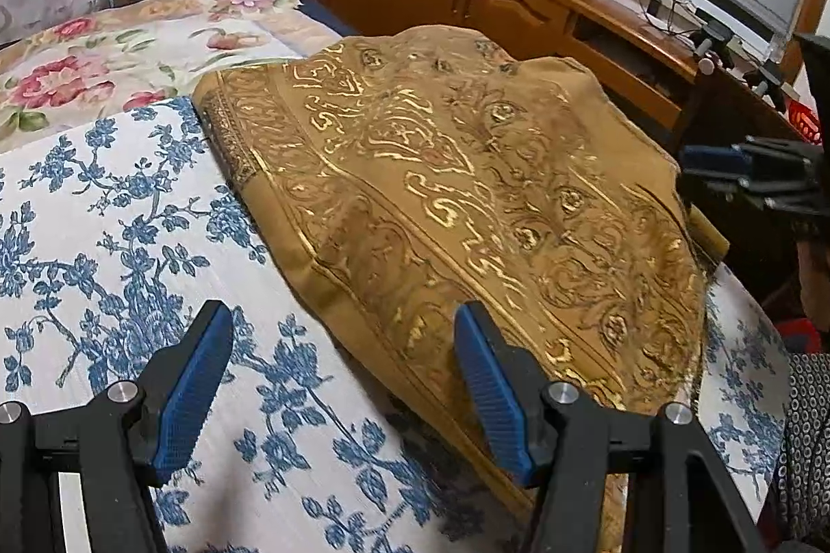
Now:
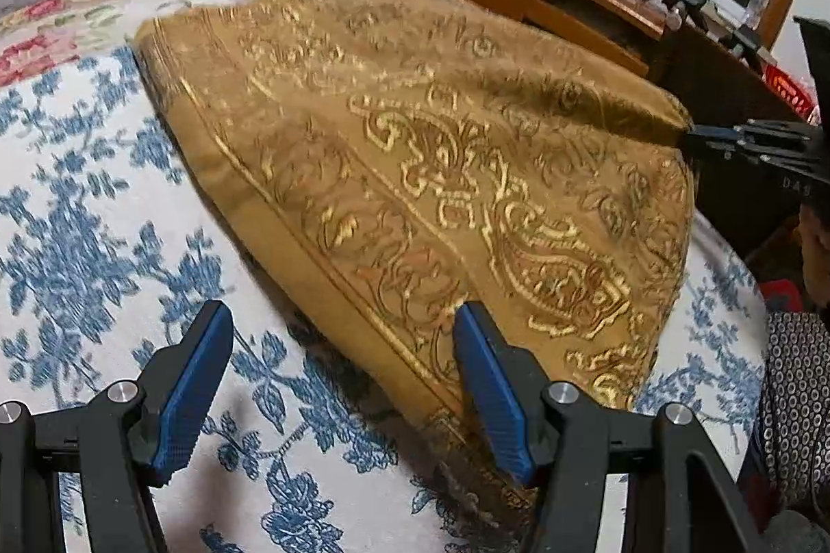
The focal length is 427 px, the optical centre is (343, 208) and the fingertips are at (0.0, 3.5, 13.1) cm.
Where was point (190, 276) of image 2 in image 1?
[286, 365]
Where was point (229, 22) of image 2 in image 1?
[292, 81]
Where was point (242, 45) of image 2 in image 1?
[308, 112]
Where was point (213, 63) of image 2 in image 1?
[282, 132]
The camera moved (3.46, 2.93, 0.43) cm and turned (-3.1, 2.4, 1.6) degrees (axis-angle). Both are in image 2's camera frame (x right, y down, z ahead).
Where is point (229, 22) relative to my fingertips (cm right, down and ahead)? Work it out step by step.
In image 1: (292, 81)
Lens distortion: too large to triangulate
Depth ≈ 28.1 cm
Right of the camera ≈ -8.3 cm
Down from the camera ≈ -13.6 cm
Offset = (right, down, depth) − fingertips = (-8.3, -13.6, 28.1) − (0.0, 3.5, 13.1) = (-8.3, -17.1, 15.0) cm
If I closed now, would that point be between the fingertips? no
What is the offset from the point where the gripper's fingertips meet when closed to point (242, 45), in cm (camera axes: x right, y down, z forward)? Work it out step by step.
In image 1: (308, 112)
Lens distortion: too large to triangulate
Depth ≈ 25.9 cm
Right of the camera ≈ -6.6 cm
Down from the camera ≈ -10.7 cm
Offset = (right, down, depth) − fingertips = (-6.6, -10.7, 25.9) − (0.0, 3.5, 13.1) = (-6.6, -14.2, 12.8) cm
If I closed now, would that point be between the fingertips? no
